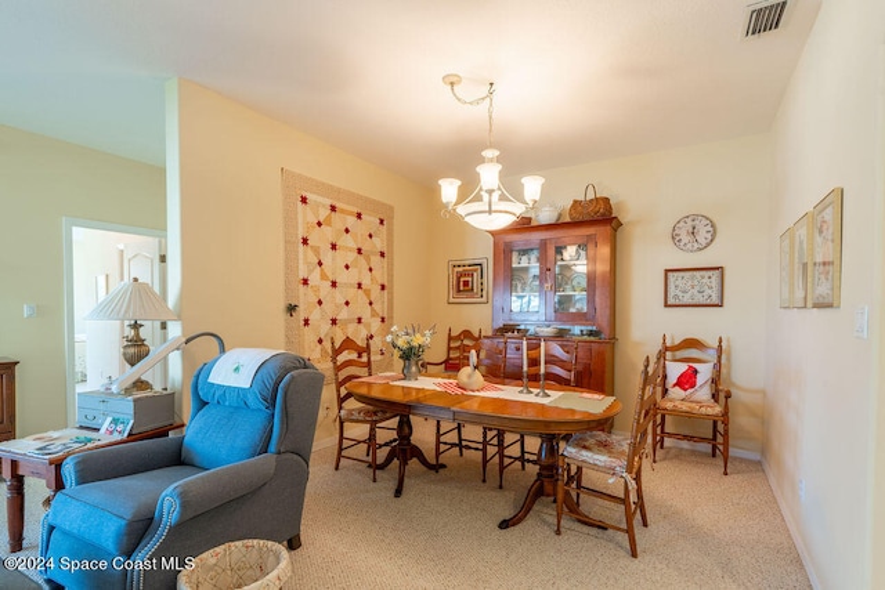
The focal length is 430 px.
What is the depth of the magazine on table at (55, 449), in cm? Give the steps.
Endpoints: (28, 452), (86, 444)
Actual size ~ 28.9 cm
Size in the image = sqrt((86 - 28)**2 + (452 - 444)**2) = 59 px
Distance from the camera = focal length * actual size / size in the image = 430 * 28.9 / 59 = 210.6 cm
